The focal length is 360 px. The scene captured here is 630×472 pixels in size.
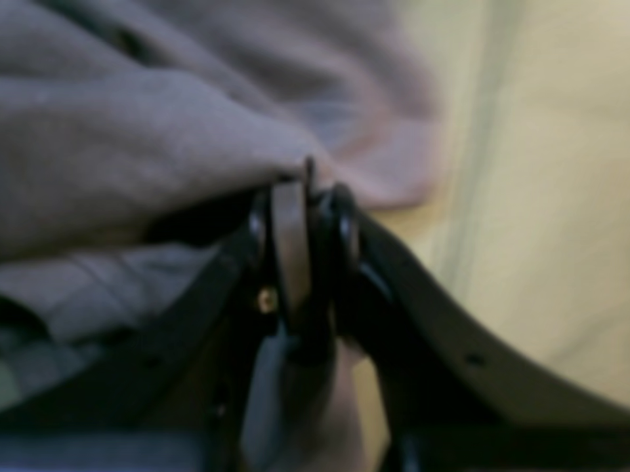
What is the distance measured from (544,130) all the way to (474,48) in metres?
0.05

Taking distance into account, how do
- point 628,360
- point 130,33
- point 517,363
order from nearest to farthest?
1. point 517,363
2. point 130,33
3. point 628,360

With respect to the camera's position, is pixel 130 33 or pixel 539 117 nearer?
pixel 130 33

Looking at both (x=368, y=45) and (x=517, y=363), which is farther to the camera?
(x=368, y=45)

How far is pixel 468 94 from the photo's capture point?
0.557ft

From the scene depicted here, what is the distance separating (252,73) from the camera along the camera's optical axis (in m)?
0.15

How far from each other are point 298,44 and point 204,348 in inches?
5.22

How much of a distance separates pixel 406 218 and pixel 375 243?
7.3 cm

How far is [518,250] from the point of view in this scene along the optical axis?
0.548ft

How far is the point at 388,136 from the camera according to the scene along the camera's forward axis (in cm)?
15.1

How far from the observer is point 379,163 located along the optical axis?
0.486 ft

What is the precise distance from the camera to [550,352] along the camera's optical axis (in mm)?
165

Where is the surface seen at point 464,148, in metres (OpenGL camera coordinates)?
(0.070, 0.041, -0.168)

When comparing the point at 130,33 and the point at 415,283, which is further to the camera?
the point at 130,33

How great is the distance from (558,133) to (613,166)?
33mm

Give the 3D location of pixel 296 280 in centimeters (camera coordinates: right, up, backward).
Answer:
(-0.5, -1.2, -9.7)

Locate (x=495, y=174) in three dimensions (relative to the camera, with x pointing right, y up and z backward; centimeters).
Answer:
(8.5, 2.9, -16.8)

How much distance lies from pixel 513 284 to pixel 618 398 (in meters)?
0.07

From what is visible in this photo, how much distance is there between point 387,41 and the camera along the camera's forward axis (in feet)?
0.51

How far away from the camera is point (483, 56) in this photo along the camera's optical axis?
0.17 metres

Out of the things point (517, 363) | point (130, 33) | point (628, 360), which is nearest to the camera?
point (517, 363)

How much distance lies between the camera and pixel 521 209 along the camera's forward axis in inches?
6.64
